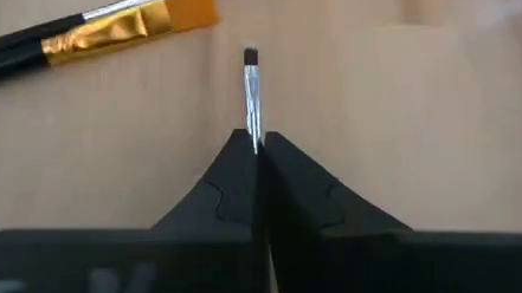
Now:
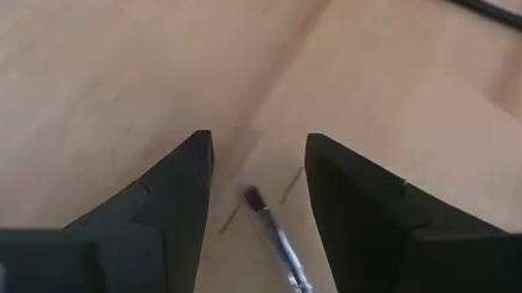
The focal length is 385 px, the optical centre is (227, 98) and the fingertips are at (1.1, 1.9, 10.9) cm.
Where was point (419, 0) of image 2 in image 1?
out of view
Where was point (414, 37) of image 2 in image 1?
[308, 14]
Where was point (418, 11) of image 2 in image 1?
out of view
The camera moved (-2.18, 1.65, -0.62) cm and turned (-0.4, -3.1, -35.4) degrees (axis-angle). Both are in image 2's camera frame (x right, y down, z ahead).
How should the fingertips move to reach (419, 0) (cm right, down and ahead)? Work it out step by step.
In image 1: out of view, so can't triangulate
Estimated depth ≈ 14.9 cm
Right of the camera = (x − centre x) × depth ÷ focal length = (419 − 227) × 14.9 ÷ 385 = 7.4 cm
Down from the camera = (y − centre y) × depth ÷ focal length = (0 − 98) × 14.9 ÷ 385 = -3.8 cm
From the fingertips = (right, down, depth) − fingertips = (7.4, -3.8, 14.9) − (1.1, 1.9, 10.9) = (6.3, -5.7, 4.0) cm
If I closed now, would that point be between the fingertips? no
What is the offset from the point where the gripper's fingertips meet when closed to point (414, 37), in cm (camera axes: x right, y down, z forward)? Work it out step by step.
In image 1: (308, 14)
Lens distortion: small
Without the rotation = (308, 14) rotated by (0.4, 3.1, 35.4) degrees = (364, 80)
Shift in x = 364 − 414 = -50 px
Pixels from centre = 364 − 227 = 137 px
Depth = (focal length × move right − pixels from centre × move ahead) ÷ shift = (385 × (-2.18) − 137 × (-0.62)) ÷ (-50) = (-839.3 − (-84.94)) ÷ (-50) = -754.36 ÷ (-50) = 15.1 cm
Right of the camera = (x − centre x) × depth ÷ focal length = (414 − 227) × 15.1 ÷ 385 = 7.3 cm
Down from the camera = (y − centre y) × depth ÷ focal length = (37 − 98) × 15.1 ÷ 385 = -2.4 cm
From the fingertips = (right, down, depth) − fingertips = (7.3, -2.4, 15.1) − (1.1, 1.9, 10.9) = (6.2, -4.3, 4.2) cm
If I closed now, would that point be between the fingertips? no
